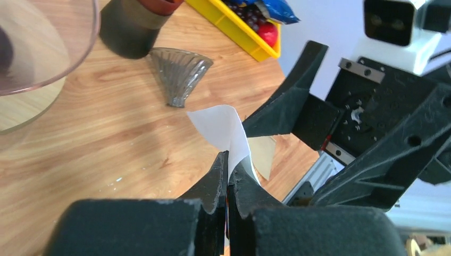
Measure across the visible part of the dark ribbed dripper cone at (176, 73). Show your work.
Real size ≈ 8.9 cm
Endpoints: (148, 54), (195, 86)
Size in the image = √((195 - 148)² + (86 - 54)²) = 57 px
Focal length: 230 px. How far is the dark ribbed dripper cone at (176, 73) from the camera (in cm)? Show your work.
Distance = focal length · real size / size in the image = 230 · 8.9 / 57 = 35.9 cm
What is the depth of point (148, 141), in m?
0.359
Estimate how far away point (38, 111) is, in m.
0.155
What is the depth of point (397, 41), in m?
0.189
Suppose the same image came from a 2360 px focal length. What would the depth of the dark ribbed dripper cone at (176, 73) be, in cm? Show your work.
Distance = focal length · real size / size in the image = 2360 · 8.9 / 57 = 368.5 cm
